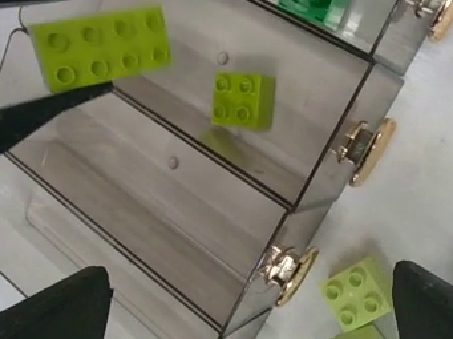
Input: Suppose the yellow-green two-by-two studded brick at (243, 97) is moved to where the yellow-green lego at (104, 47) now sits. Which way does it go in the image, left or right?
Output: left
Input: To swap the yellow-green two-by-two studded brick at (243, 97) and the yellow-green lego at (104, 47), which way should someone at the camera slide the yellow-green two-by-two studded brick at (243, 97), right or left?
Output: left
